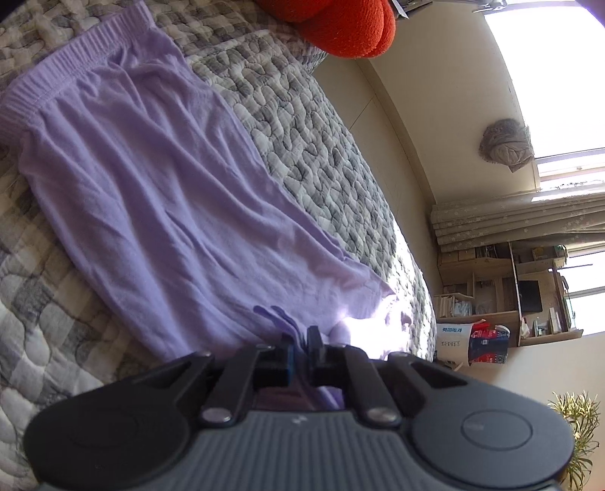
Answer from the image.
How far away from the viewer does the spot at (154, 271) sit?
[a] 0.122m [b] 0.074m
a
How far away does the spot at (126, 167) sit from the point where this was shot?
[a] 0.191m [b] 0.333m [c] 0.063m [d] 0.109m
d
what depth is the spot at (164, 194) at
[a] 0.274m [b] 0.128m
b
